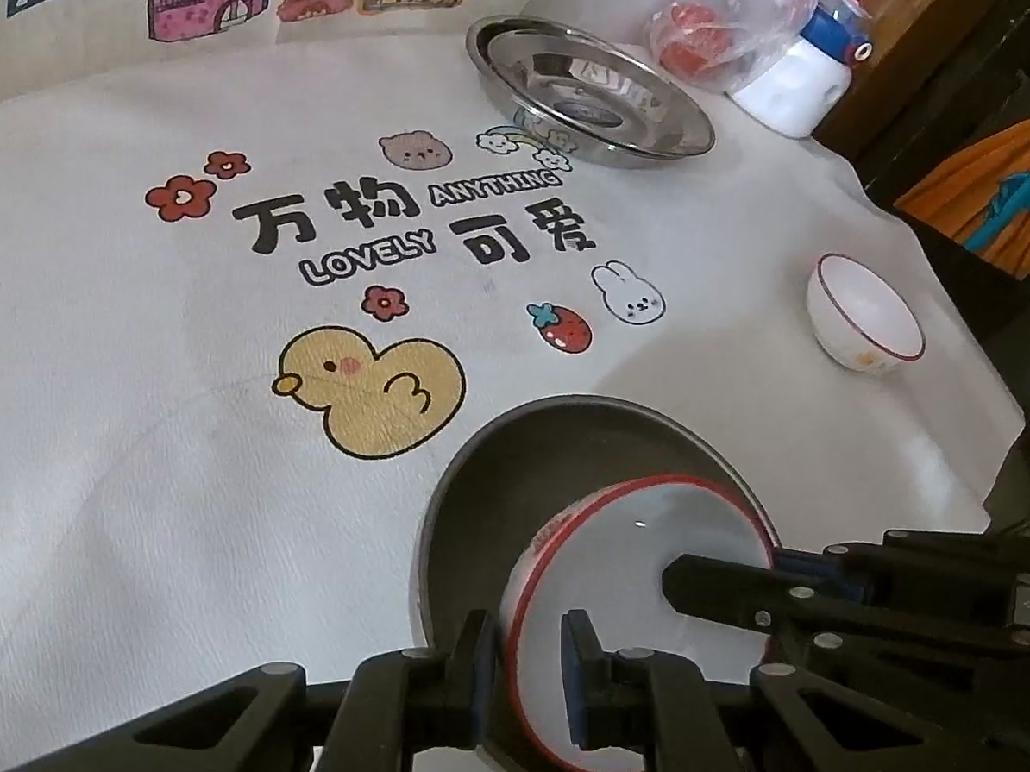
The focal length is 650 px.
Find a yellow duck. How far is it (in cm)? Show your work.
Location: (372, 390)
Endpoints: (273, 381), (458, 409)
Size in pixels = √((458 - 273)² + (409 - 381)²) = 187 px
Physical size ≈ 7.0 cm
Distance = focal length · physical size / size in pixels = 650 · 7.0 / 187 = 24.3 cm
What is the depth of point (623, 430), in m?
0.201
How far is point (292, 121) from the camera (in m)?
0.279
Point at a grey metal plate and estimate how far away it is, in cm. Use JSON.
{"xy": [525, 439], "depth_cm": 18.6}
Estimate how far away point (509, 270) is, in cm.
28.9
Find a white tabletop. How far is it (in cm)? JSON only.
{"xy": [91, 439], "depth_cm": 17.8}
